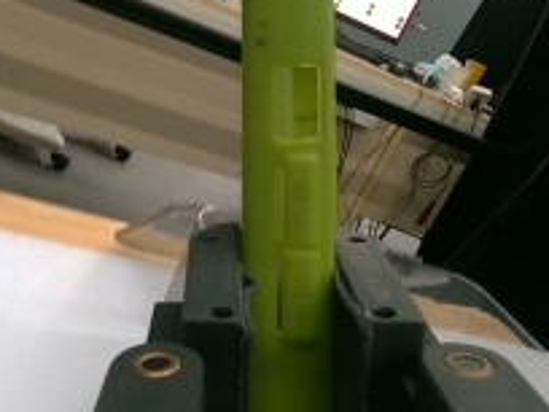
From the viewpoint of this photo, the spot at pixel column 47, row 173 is 6.3 ft away.
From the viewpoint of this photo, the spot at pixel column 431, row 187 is 6.1 ft away.
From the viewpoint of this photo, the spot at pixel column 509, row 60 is 6.6 ft away.
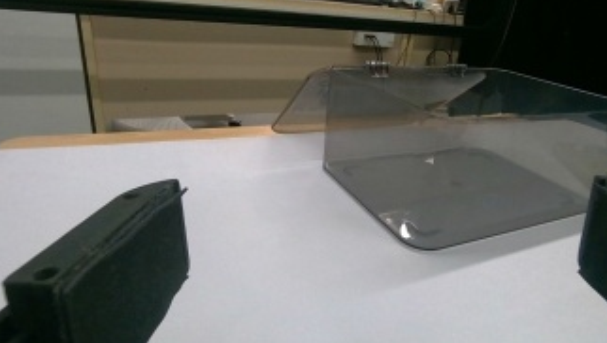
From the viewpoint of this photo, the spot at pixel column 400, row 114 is 0.9 ft away.
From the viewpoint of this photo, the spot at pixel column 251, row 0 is 4.6 ft away.
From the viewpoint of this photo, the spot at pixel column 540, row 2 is 4.6 ft away.
